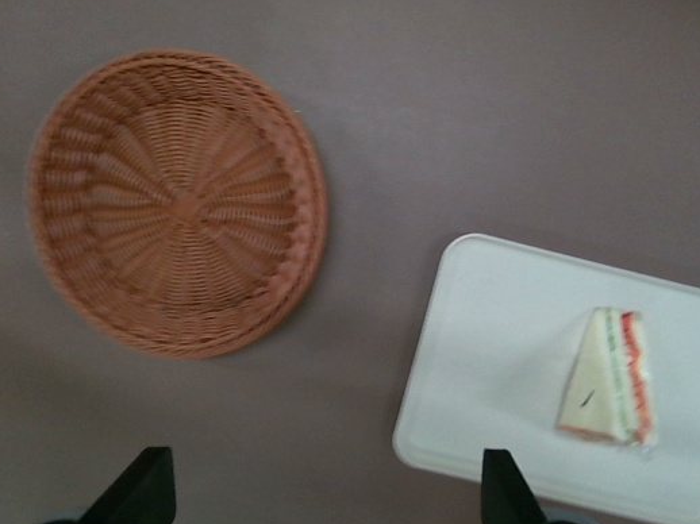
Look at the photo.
What depth would a depth sensor at the camera report for pixel (611, 486)? Answer in mm. Tell me briefly.

The depth is 563 millimetres.

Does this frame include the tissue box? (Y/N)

N.

Point to the cream tray, then give the depth in mm.

(503, 347), 554 millimetres

